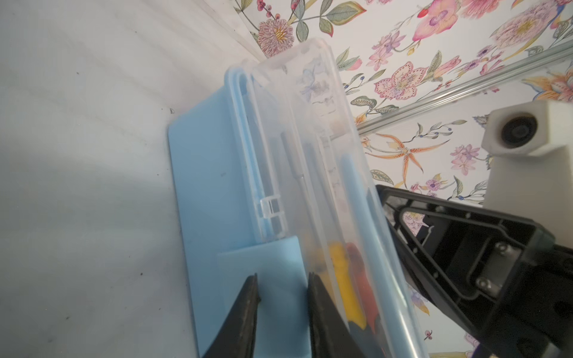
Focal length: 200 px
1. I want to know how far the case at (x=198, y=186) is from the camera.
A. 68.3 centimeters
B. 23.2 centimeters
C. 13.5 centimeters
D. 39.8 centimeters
C. 13.5 centimeters
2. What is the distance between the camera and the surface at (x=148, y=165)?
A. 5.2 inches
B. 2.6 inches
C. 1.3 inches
A. 5.2 inches
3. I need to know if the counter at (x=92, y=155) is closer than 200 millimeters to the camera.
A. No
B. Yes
B. Yes
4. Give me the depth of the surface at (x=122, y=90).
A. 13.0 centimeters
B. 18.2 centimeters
A. 13.0 centimeters
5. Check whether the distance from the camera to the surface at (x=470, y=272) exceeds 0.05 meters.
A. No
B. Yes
B. Yes
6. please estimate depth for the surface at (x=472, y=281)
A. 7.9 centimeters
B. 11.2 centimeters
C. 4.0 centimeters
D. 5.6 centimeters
B. 11.2 centimeters
